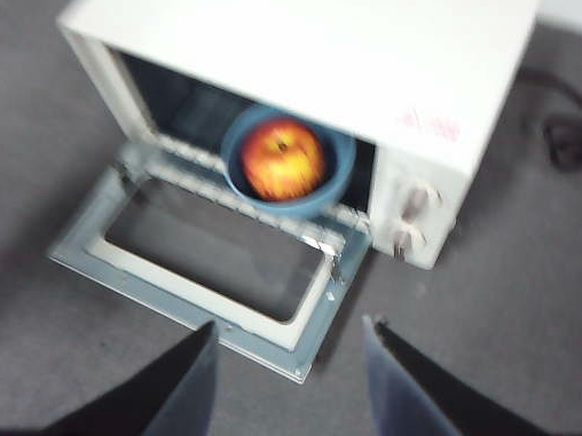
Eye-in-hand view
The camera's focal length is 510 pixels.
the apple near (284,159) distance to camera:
44.9 cm
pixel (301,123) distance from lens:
47.0 cm
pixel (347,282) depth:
50.4 cm
